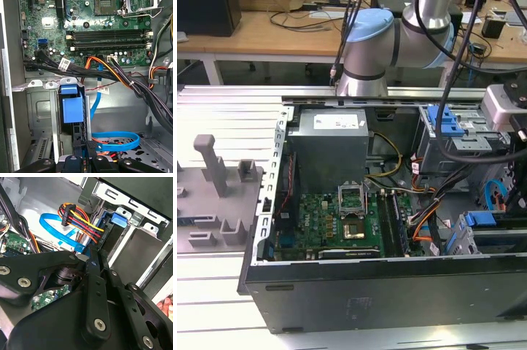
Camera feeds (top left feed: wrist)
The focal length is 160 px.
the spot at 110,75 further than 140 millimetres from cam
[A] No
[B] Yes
[B] Yes
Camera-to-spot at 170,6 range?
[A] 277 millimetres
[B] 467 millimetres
[A] 277 millimetres
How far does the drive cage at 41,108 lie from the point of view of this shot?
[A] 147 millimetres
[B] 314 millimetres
[B] 314 millimetres
